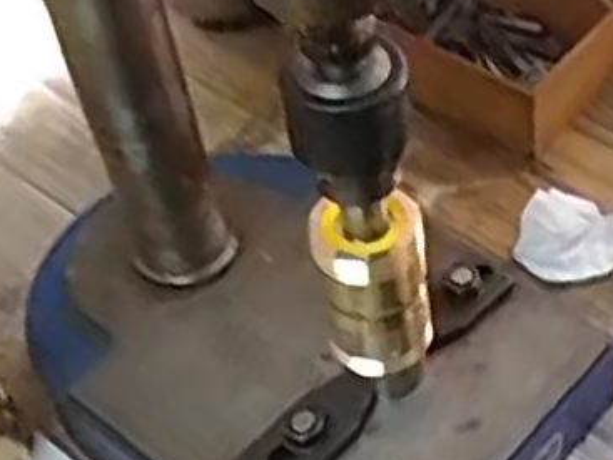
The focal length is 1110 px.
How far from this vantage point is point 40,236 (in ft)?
2.11

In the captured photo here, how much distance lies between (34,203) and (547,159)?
0.925ft

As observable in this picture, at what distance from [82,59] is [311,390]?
0.15 metres

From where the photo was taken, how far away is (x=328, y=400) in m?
0.47

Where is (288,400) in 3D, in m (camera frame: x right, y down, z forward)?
(-0.007, 0.072, 0.480)

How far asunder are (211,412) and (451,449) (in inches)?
4.03

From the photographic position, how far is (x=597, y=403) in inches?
19.03

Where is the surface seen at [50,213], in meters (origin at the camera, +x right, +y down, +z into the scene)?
(-0.133, -0.008, 0.655)

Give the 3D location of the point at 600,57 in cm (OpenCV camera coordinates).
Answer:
(15.9, -9.5, 59.4)

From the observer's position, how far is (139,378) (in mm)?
504

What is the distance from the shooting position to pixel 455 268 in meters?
0.50

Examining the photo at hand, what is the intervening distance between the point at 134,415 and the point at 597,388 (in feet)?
0.65

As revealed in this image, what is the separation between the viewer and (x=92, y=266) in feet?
1.79

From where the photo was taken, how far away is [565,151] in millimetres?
633

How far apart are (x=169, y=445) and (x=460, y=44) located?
1.027 ft

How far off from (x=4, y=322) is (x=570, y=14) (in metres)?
0.36

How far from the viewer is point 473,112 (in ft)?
2.09

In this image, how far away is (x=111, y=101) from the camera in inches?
18.19
